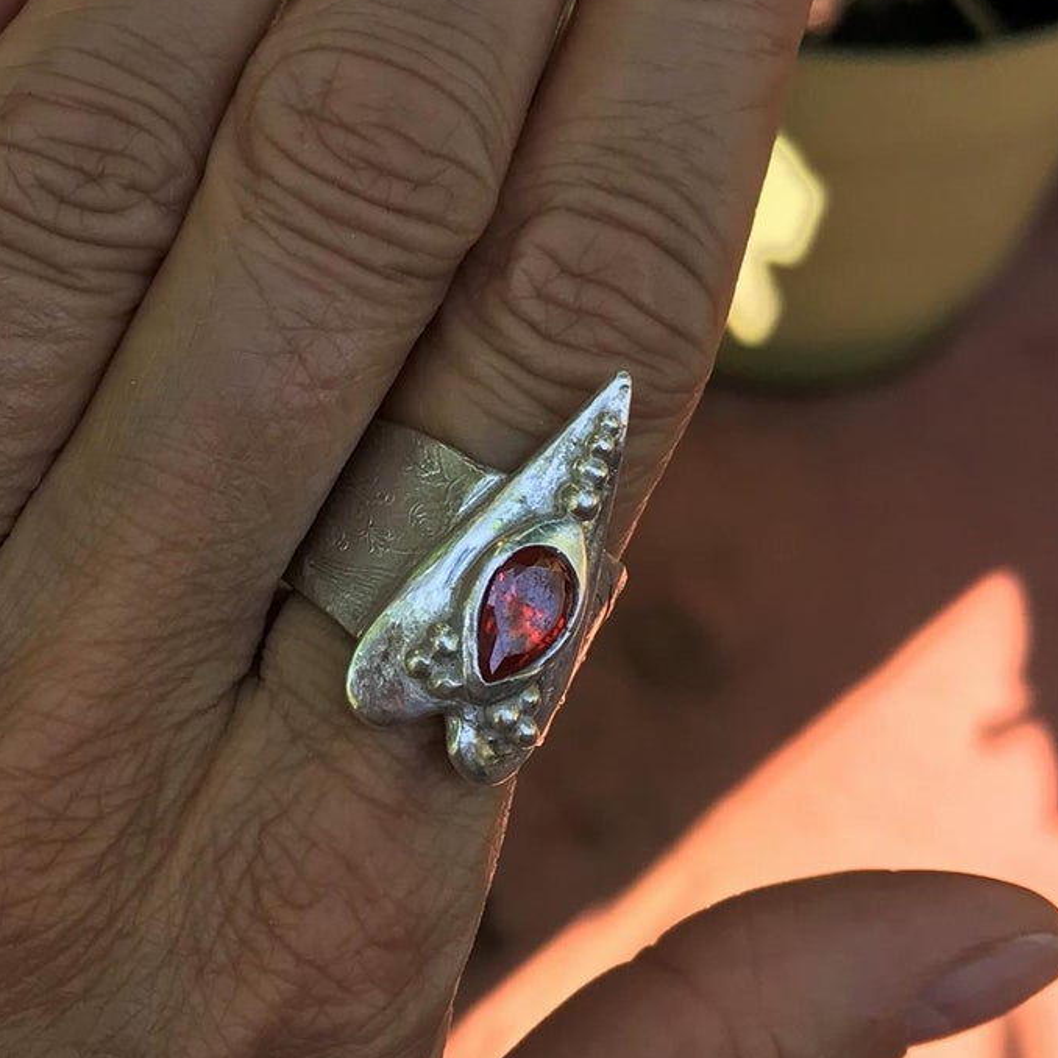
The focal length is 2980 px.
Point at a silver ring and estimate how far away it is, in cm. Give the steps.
Location: (472, 578)
Opposite edges: (390, 723), (615, 375)
Span in pixels = sqrt((615 - 390)**2 + (723 - 375)**2) = 414 px
Actual span ~ 2.7 cm
Depth = focal length * actual span / span in pixels = 2980 * 2.7 / 414 = 19.4 cm
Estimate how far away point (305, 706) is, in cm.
19.9
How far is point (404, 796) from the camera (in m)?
0.199
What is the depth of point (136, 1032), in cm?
19.9
